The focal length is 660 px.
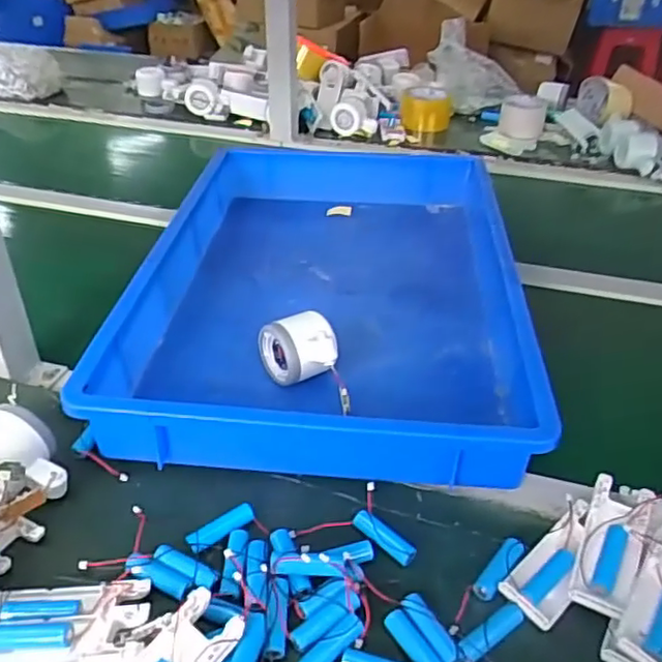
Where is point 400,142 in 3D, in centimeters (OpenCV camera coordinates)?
(11.9, -32.1, 111.7)

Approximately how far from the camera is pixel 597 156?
1.095 metres

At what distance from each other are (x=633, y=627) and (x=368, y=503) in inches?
7.62

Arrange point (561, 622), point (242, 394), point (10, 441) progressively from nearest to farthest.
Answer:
point (561, 622) < point (10, 441) < point (242, 394)

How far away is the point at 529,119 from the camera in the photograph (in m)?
1.163

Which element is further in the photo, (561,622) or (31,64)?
(31,64)

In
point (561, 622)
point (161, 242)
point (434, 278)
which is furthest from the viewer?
point (434, 278)

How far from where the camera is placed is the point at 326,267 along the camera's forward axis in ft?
2.556

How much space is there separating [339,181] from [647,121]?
564 mm

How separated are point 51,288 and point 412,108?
0.735m

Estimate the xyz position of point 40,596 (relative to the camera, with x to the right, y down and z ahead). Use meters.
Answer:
(-0.190, 0.174, 0.431)

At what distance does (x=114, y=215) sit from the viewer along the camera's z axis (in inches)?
35.96

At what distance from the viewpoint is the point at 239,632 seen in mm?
390

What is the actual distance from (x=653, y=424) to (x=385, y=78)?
2.704ft

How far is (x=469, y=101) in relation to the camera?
124.6 cm

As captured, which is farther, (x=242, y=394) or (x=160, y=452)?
(x=242, y=394)

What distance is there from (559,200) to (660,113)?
0.241 metres

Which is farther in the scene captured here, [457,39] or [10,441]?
[457,39]

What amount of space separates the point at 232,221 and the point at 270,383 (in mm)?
339

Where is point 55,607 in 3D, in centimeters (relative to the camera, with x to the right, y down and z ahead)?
(-17.8, 17.9, 42.3)

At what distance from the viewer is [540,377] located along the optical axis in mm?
515

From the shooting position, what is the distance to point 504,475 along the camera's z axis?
1.672 feet

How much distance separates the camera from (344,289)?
2.455 ft
